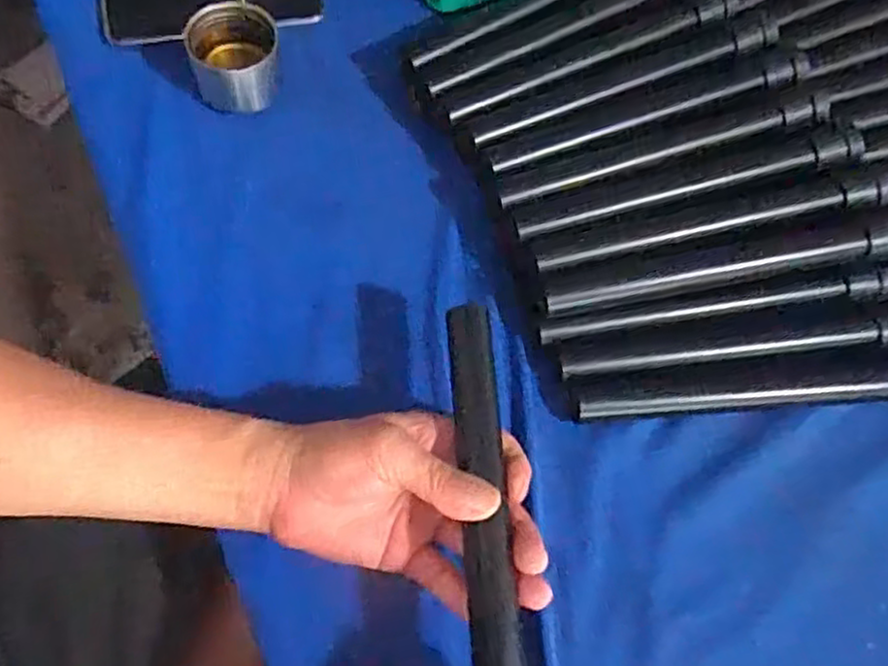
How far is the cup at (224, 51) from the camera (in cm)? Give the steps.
Endpoints: (230, 1), (231, 114)
True size ≈ 8.1 cm
Size in the image = sqrt((231 - 230)^2 + (114 - 1)^2) = 113 px
Focal length ≈ 710 px
Depth = focal length * true size / size in the image = 710 * 8.1 / 113 = 50.9 cm
